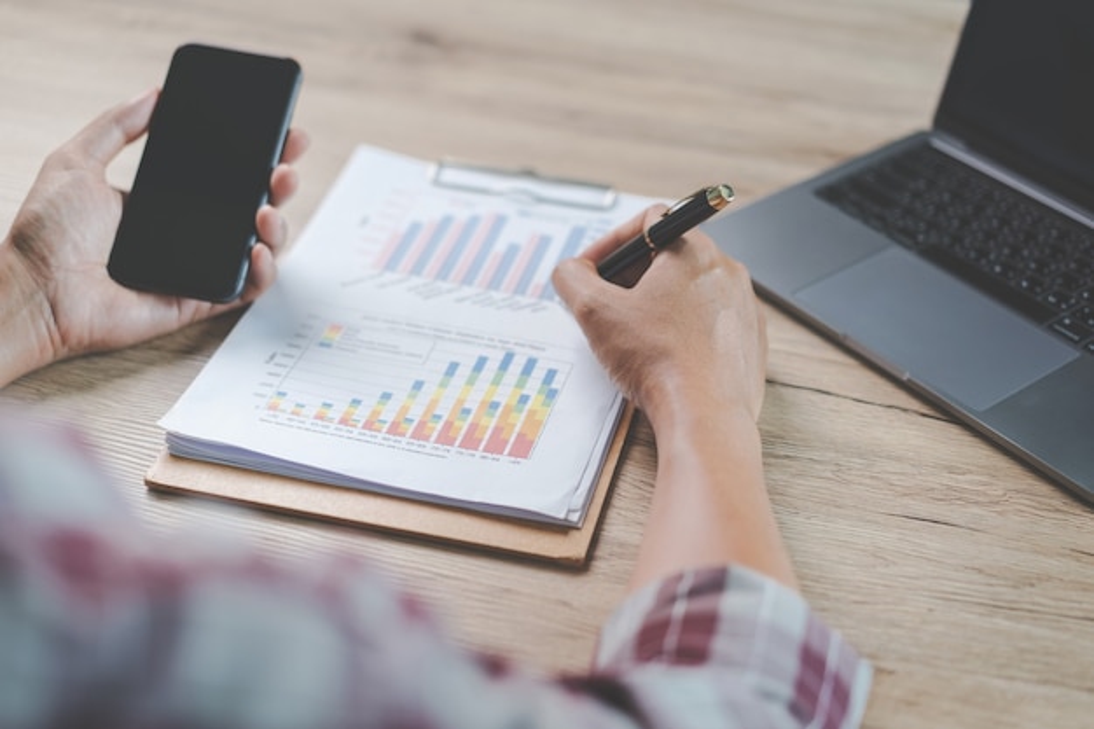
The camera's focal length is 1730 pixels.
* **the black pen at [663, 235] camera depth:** 95.2 centimeters
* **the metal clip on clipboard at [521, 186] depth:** 110.1 centimeters
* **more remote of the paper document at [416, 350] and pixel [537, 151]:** pixel [537, 151]
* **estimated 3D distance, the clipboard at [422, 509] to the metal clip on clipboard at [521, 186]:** 29.3 centimeters
